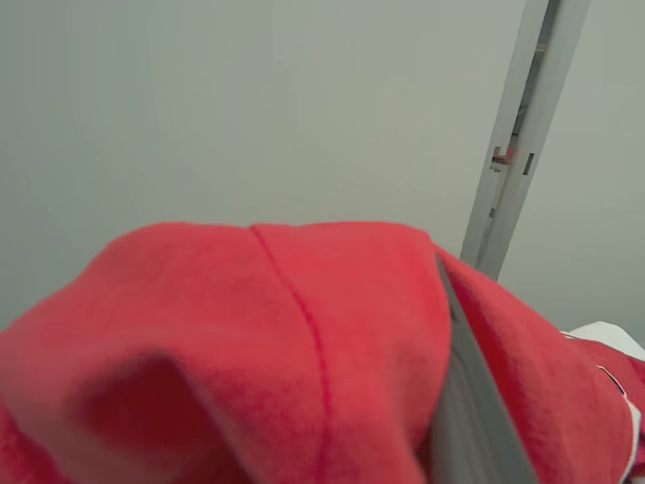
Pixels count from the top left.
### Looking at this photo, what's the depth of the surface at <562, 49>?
512 millimeters

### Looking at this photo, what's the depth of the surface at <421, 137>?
578 millimeters

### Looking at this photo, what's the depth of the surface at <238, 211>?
640 millimeters

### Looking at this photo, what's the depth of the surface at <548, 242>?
645 millimeters

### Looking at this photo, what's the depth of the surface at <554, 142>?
570 millimeters

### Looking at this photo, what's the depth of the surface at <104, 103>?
574 millimeters

